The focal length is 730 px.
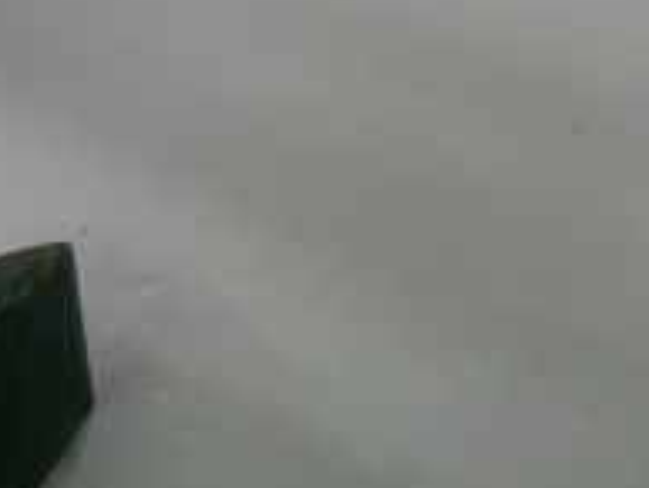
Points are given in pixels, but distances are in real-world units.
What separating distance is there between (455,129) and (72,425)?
0.226ft

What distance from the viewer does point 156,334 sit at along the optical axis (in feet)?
0.338

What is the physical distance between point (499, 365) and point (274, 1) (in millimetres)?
73

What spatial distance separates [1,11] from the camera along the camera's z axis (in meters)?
0.129

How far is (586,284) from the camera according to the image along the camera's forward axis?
0.336 feet

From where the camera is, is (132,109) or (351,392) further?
(132,109)

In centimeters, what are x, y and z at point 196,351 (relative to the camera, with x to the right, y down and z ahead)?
(-1.7, 1.5, 10.2)

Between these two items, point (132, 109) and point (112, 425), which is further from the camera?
point (132, 109)

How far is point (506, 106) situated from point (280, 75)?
0.122 feet

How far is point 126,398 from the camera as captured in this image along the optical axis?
0.099m

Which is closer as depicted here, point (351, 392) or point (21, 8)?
point (351, 392)

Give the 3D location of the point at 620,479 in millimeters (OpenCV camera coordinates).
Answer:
(38, 30, 92)

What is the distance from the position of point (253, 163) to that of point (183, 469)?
0.149 feet

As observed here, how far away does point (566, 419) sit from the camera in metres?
0.095

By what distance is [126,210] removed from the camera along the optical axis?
0.111 m

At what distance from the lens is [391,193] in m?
0.110

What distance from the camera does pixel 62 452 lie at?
89mm

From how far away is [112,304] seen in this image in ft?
0.344

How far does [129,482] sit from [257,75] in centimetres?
6.5

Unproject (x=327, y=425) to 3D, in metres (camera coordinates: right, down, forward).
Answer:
(0.001, 0.024, 0.097)
